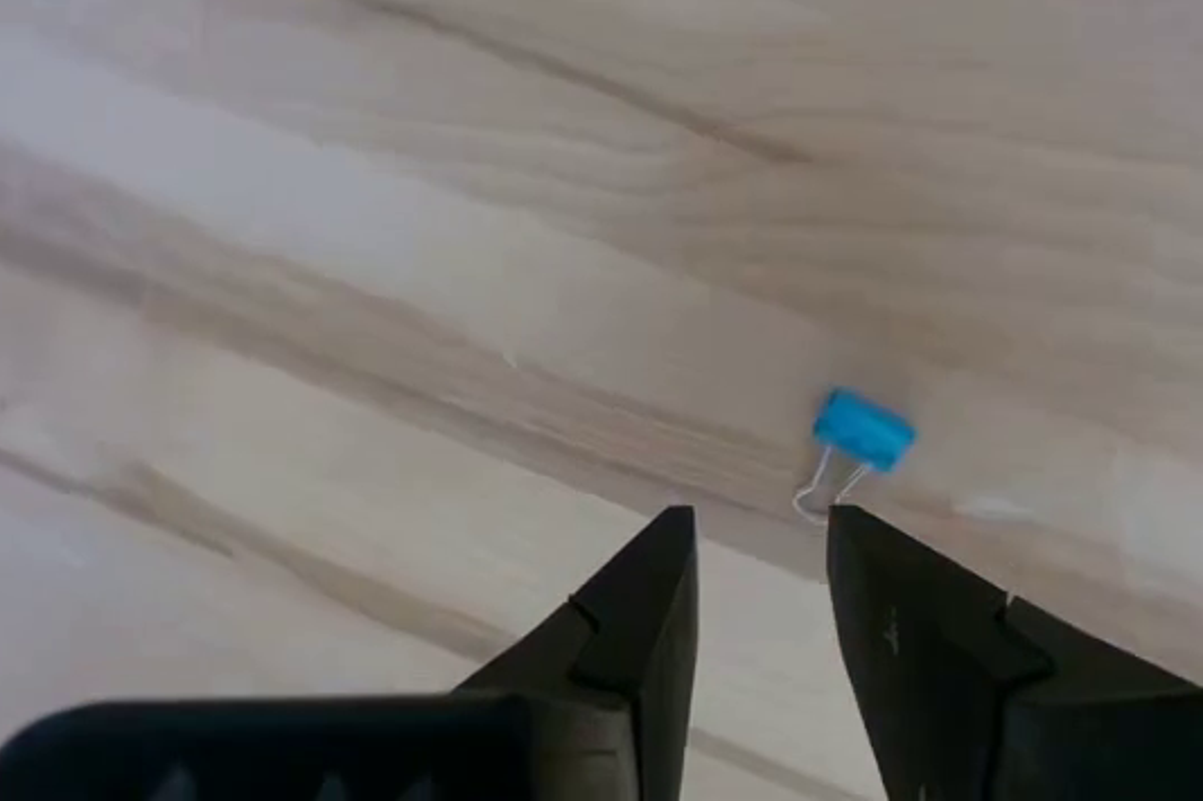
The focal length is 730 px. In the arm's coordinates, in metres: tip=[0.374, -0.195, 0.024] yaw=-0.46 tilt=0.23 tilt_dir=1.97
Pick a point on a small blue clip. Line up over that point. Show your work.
Small blue clip: at (865, 429)
Going straight down, the gripper lands at: (766, 497)
Error right in the image ≈ 0.016 m
Error up in the image ≈ 0.013 m
Image right, in the arm's axes = (cos(yaw), sin(yaw)) = (cos(-0.46), sin(-0.46)) = (0.896, -0.444)
Image up, in the arm's axes = (-sin(yaw), cos(yaw)) = (0.444, 0.896)
Move = error right · image right + error up · image up = 0.016 · (0.896, -0.444) + 0.013 · (0.444, 0.896) = (0.020, 0.005) m
Target = tip + move = (0.374, -0.195) + (0.020, 0.005) = (0.394, -0.190) m
Length of the move = √(0.020² + 0.005²) = 0.021 m
Lined up already (within 0.02 m)? 0.021 ≥ 0.02, so no
